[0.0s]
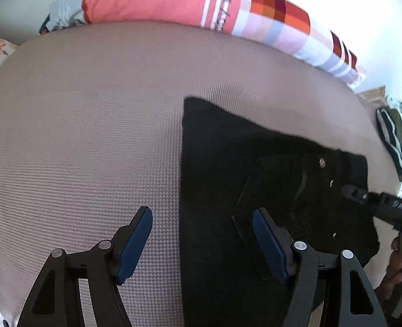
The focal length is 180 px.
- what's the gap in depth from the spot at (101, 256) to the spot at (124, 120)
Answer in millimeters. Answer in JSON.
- {"estimate_mm": 116}
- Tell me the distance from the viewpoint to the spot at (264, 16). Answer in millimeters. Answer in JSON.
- {"estimate_mm": 275}
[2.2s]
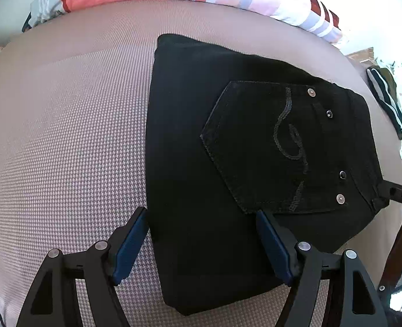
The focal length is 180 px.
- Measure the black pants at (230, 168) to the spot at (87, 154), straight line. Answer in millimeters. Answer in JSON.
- {"estimate_mm": 114}
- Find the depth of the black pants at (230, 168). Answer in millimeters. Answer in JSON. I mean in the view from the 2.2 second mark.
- {"estimate_mm": 118}
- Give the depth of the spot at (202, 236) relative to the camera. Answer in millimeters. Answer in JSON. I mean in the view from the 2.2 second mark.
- {"estimate_mm": 105}
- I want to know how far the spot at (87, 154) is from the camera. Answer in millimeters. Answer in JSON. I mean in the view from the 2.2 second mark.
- {"estimate_mm": 126}
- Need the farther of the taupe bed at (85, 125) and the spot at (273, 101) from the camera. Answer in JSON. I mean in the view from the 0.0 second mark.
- {"estimate": "spot at (273, 101)"}
